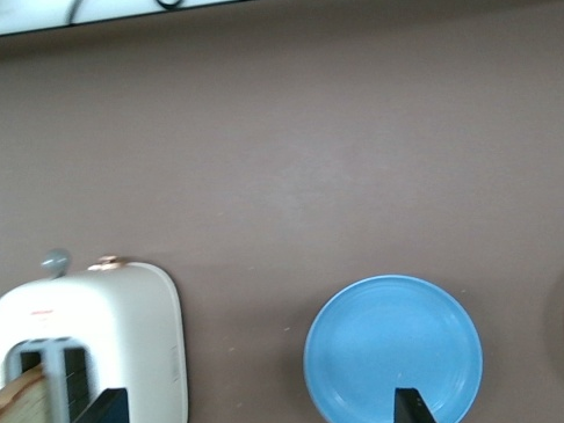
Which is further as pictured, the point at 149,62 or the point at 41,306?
the point at 149,62

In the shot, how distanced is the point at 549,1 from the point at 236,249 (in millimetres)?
463

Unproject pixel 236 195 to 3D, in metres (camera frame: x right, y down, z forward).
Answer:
(-0.055, -0.019, 0.543)

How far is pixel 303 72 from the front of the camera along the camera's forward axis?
54.0 centimetres

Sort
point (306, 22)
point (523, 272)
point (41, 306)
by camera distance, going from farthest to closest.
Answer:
point (306, 22), point (523, 272), point (41, 306)

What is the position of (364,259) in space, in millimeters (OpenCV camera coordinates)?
(98, 56, 525)

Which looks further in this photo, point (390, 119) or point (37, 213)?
point (37, 213)

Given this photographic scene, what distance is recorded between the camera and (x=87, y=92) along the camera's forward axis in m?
0.567

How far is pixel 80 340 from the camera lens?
39.3 centimetres

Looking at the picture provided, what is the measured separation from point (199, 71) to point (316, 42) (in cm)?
14.5

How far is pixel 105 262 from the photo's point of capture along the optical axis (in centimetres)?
50.7

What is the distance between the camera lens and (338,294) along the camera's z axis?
499mm

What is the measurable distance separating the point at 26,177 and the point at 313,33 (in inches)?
15.74

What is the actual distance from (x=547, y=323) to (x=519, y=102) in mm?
257

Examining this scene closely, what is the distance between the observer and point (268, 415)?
530 millimetres

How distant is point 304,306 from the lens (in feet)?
1.741

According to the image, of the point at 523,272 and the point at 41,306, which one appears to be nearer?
the point at 41,306

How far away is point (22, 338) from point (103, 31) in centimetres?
37.7

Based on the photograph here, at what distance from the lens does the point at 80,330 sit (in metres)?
0.391

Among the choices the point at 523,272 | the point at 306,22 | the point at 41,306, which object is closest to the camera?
the point at 41,306

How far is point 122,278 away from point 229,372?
0.183m

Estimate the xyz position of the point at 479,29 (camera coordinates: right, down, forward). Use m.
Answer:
(0.230, -0.211, 0.521)

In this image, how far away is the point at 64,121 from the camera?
569 mm
